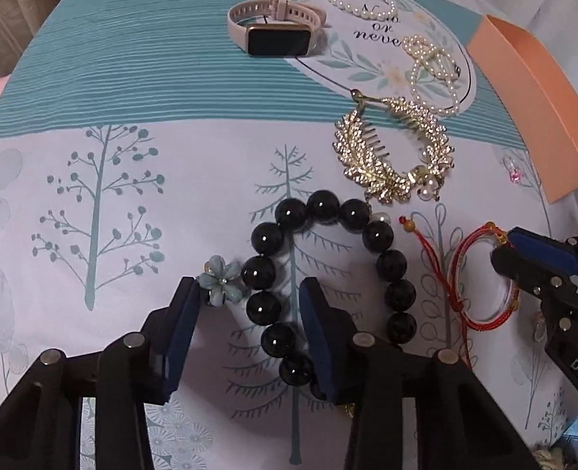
Report the depth value at point (318, 261). Answer in centimetres. 13.8 cm.
Along the viewing direction, how far away is point (259, 90), in centimetres? Maybe 15.9 cm.
What's the camera's distance to point (416, 170), in centimetres? Close to 14.7 cm.
